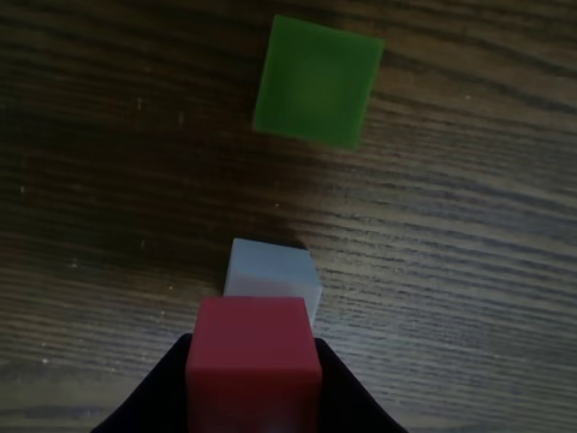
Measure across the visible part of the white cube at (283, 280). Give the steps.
True size ≈ 2.6 cm
Opposite edges: (229, 267), (321, 290)
Size in the image = √((321 − 229)² + (290 − 267)²) = 95 px
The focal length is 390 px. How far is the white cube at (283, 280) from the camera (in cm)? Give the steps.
Depth = focal length × true size / size in the image = 390 × 2.6 / 95 = 10.7 cm
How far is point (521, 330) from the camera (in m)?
0.141
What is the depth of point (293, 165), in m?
0.123
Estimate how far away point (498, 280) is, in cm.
13.5
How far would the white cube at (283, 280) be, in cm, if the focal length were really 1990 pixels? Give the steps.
Depth = focal length × true size / size in the image = 1990 × 2.6 / 95 = 54.5 cm
